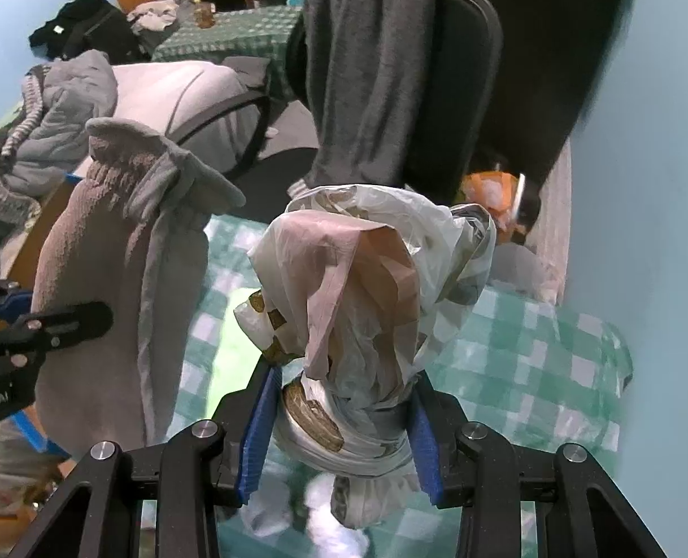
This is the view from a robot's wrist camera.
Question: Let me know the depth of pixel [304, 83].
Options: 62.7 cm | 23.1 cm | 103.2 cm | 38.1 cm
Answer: 62.7 cm

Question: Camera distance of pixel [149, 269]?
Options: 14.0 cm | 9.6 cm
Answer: 14.0 cm

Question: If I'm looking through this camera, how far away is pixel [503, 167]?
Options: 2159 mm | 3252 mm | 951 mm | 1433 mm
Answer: 951 mm

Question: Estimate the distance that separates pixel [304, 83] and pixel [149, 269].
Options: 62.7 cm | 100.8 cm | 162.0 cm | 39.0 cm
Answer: 62.7 cm

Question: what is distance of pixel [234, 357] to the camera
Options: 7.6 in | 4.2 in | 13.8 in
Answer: 13.8 in

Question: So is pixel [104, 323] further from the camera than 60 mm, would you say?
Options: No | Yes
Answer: Yes

